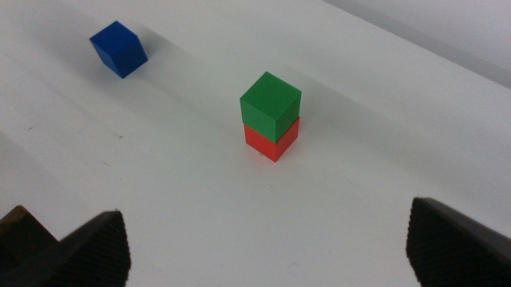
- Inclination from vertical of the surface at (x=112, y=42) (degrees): 88
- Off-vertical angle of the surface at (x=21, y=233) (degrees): 87
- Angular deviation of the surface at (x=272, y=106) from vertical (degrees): 80
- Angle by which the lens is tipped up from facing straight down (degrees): 29
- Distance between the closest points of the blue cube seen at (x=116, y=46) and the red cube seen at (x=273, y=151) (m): 0.20
